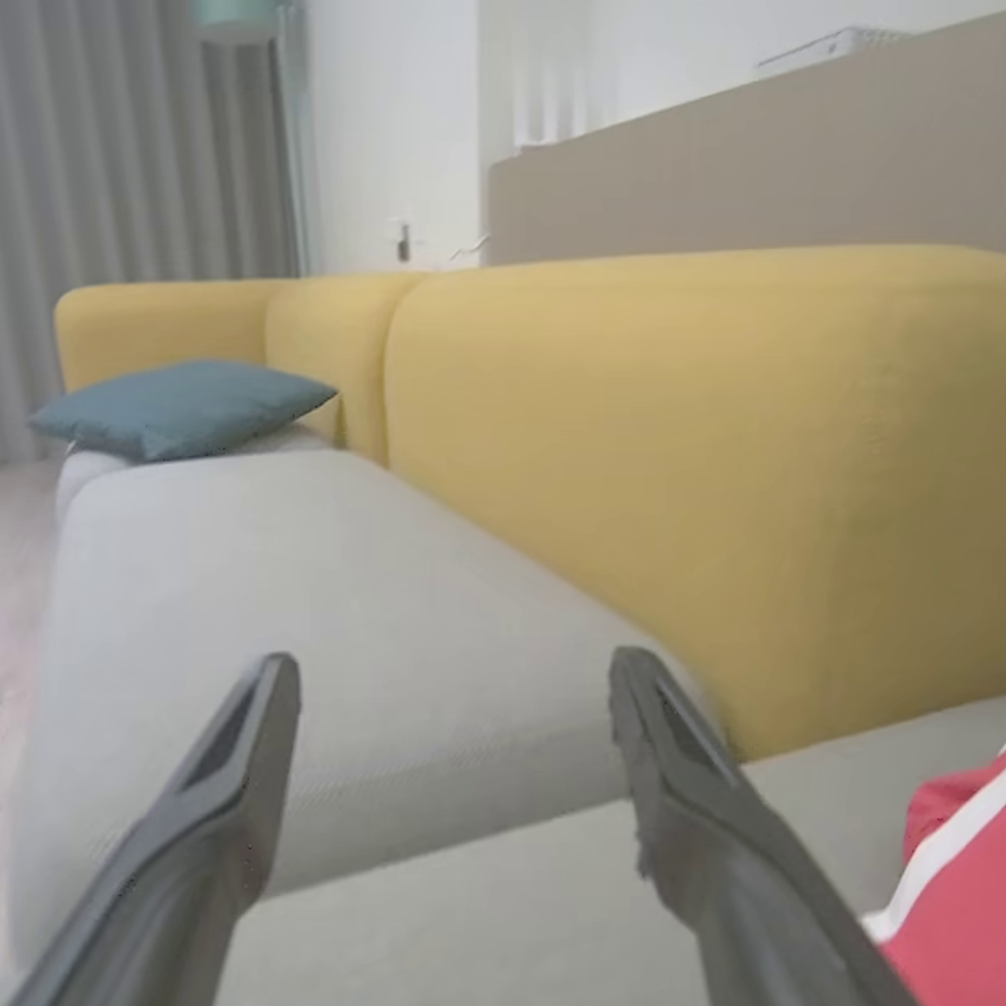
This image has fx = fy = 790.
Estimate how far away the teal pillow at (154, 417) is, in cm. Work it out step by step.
Physical size: about 55.0 cm
Endpoints: (58, 437), (320, 383)
Size in pixels = sqrt((320 - 58)^2 + (437 - 383)^2) = 268 px
Depth = focal length * physical size / size in pixels = 790 * 55.0 / 268 = 162.1 cm
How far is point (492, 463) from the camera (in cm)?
112.3
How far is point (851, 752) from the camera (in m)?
0.512
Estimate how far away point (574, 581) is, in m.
0.946
